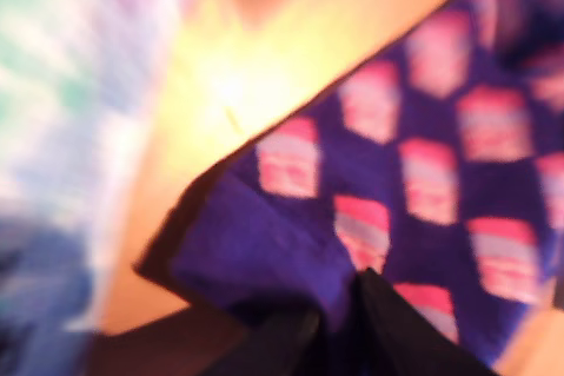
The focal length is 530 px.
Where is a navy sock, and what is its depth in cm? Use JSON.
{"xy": [435, 176], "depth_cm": 14.7}
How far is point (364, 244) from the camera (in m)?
0.13
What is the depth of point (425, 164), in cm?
14.7
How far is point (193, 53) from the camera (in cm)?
14.8
